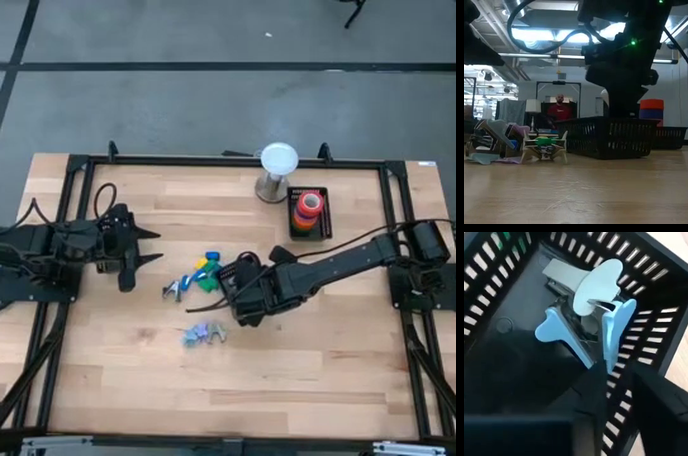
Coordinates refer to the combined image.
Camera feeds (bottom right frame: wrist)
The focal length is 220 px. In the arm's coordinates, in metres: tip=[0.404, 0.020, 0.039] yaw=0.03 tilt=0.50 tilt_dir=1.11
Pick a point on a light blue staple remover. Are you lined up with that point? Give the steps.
Light blue staple remover: at (613, 332)
Spot straight below the gripper: (596, 364)
Offset right in the image ~ -0.001 m
Offset up in the image ~ 0.020 m
Image right, in the arm's axes = (cos(yaw), sin(yaw)) = (cos(0.03), sin(0.03)) = (1.000, 0.030)
Image up, in the arm's axes = (-sin(yaw), cos(yaw)) = (-0.030, 1.000)
Move = offset right * image right + offset up * image up = -0.001 * (1.000, 0.030) + 0.020 * (-0.030, 1.000) = (-0.002, 0.020) m
New position = tip + move = (0.404, 0.020) + (-0.002, 0.020) = (0.402, 0.040) m
Distance to move = sqrt((-0.002)**2 + 0.020**2) = 0.02010 m
Lined up (within 0.02 m)? 0.02010 >= 0.02, so no
